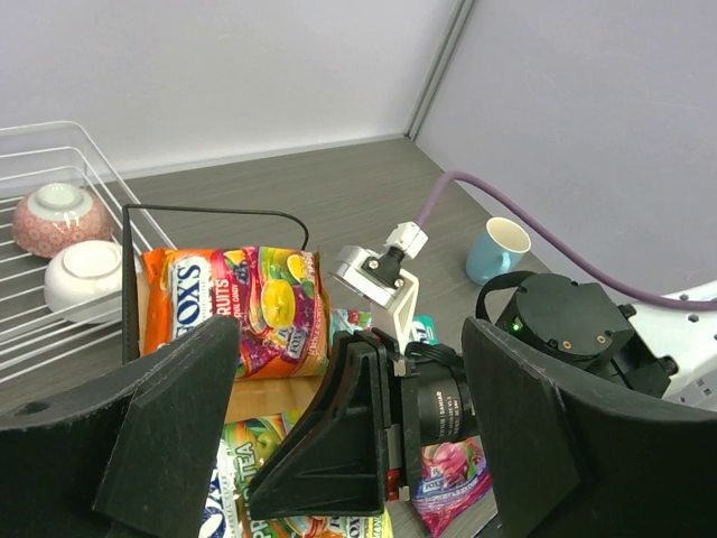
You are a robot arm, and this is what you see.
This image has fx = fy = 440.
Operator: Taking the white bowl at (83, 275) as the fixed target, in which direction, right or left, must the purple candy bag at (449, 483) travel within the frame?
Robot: Left.
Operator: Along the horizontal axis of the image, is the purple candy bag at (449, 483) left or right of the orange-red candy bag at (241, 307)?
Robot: Right.
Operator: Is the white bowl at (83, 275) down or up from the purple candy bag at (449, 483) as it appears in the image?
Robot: Up.
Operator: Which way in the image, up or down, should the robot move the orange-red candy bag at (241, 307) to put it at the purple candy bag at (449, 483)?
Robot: Down.
